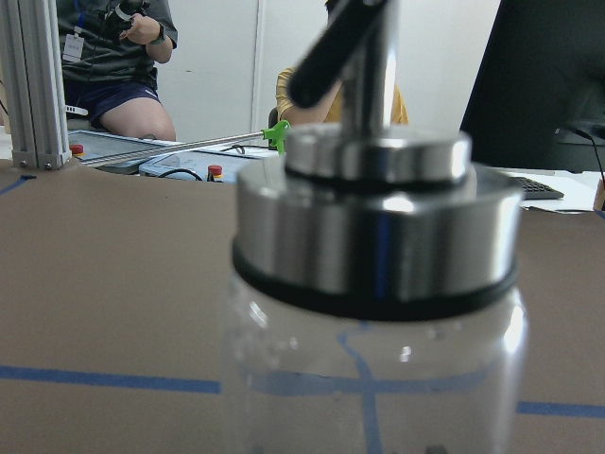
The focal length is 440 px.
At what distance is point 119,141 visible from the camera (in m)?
1.098

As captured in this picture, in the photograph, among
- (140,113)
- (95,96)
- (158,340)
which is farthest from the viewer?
(95,96)

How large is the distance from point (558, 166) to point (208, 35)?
200.4cm

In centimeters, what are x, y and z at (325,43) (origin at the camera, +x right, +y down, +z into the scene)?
(1.4, -11.7, 28.2)

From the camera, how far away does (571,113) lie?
737 millimetres

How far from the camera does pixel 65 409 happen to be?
23.5 cm

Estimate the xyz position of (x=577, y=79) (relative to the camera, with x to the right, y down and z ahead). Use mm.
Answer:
(445, -237, 708)

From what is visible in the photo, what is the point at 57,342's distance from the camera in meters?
0.283

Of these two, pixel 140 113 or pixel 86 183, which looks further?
pixel 140 113

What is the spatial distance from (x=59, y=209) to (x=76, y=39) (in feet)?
4.067

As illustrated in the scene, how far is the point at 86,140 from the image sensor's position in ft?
3.534

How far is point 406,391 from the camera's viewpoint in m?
0.248

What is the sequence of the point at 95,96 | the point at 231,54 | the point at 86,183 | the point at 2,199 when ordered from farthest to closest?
the point at 231,54, the point at 95,96, the point at 86,183, the point at 2,199

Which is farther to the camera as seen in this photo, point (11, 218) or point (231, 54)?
point (231, 54)

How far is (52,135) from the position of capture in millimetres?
572

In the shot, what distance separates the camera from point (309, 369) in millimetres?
246

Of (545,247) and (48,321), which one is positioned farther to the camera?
(545,247)

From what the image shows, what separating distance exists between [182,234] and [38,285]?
147mm

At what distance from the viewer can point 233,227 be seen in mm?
489

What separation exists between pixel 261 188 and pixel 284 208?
4.0cm

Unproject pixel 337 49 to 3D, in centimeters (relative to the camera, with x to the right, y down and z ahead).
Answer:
(2.2, -11.4, 28.4)

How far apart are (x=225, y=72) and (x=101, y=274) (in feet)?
7.213

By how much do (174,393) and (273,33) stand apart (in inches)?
91.99
